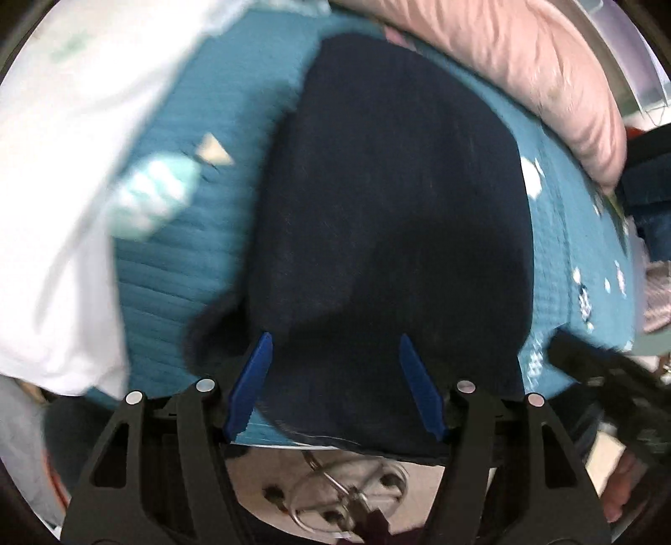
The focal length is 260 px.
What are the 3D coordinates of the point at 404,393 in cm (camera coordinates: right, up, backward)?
(4.8, -8.7, -16.7)

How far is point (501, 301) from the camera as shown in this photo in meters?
0.19

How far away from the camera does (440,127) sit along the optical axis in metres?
0.20

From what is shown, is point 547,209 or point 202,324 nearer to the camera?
point 202,324

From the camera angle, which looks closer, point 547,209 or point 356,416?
point 356,416

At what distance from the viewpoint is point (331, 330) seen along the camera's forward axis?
16.6cm

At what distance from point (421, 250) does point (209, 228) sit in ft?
0.55

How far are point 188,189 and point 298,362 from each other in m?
0.17

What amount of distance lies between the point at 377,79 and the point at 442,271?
18.5 centimetres

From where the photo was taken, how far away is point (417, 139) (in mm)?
194

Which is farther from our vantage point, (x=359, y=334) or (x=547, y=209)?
(x=547, y=209)

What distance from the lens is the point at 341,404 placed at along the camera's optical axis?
0.17 metres

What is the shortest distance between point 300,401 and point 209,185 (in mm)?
187

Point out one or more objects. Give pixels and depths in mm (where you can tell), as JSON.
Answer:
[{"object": "pink blanket", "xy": [524, 55]}, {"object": "dark navy garment", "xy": [386, 188], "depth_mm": 183}, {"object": "teal quilted bedspread", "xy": [176, 268], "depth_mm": 179}]

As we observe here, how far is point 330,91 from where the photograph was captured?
180 mm

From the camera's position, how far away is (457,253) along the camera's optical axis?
7.56 inches

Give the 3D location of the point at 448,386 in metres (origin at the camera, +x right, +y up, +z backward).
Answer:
(0.038, -0.040, -0.078)

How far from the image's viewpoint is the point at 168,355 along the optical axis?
166 millimetres
